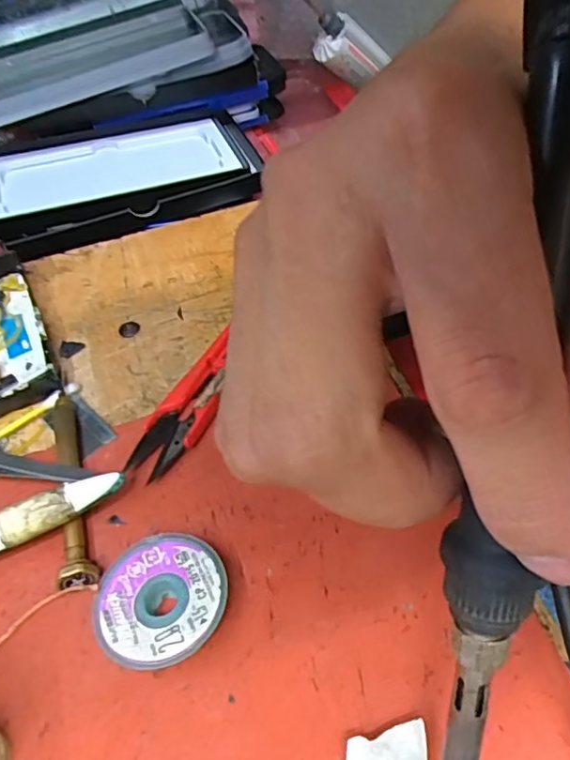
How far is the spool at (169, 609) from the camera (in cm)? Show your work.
Edges: (162, 533), (162, 668)
Real size across the view ≈ 4.8 cm
Size in the image = 668 - 533 = 135 px
Focal length ≈ 580 px
Depth = focal length · real size / size in the image = 580 · 4.8 / 135 = 20.6 cm
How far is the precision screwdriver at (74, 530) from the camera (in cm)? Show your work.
Edges: (67, 395), (73, 588)
Real size across the view ≈ 7.9 cm
Size in the image = √((73 - 67)² + (588 - 395)²) = 193 px
Depth = focal length · real size / size in the image = 580 · 7.9 / 193 = 23.7 cm
